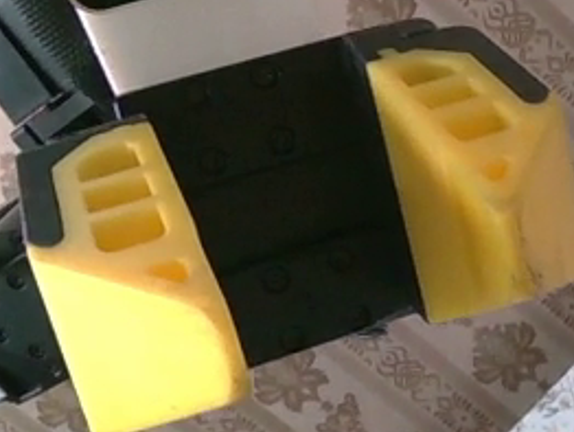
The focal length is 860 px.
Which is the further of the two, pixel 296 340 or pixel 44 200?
pixel 296 340

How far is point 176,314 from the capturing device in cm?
12.0

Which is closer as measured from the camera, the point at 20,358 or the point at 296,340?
the point at 296,340

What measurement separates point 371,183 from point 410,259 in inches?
0.81

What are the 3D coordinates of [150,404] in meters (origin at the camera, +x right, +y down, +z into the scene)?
(-0.020, 0.028, 0.128)

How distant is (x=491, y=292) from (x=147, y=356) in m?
0.055

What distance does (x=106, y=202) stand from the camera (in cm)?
14.9

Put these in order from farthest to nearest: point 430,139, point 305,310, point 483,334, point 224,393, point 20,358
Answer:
point 483,334
point 20,358
point 305,310
point 430,139
point 224,393

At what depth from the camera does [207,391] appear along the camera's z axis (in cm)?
12.2

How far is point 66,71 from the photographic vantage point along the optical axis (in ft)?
0.848

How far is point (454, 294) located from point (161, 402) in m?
0.062

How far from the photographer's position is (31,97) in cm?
27.4

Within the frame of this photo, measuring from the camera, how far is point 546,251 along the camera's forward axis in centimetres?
12.9

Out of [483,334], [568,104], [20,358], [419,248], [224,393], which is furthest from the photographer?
[483,334]

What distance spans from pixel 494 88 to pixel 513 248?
4.1cm

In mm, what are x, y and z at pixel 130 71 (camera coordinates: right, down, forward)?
(-34, -31, 189)

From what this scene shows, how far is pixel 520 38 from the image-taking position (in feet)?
2.249

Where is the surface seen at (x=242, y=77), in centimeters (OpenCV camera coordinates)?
(-1.0, -3.0, 18.8)

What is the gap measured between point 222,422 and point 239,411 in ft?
0.064

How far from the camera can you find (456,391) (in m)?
0.766

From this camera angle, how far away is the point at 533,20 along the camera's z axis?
68.9 centimetres

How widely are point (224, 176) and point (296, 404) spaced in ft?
1.995

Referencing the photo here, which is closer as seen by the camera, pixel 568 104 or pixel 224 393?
pixel 224 393
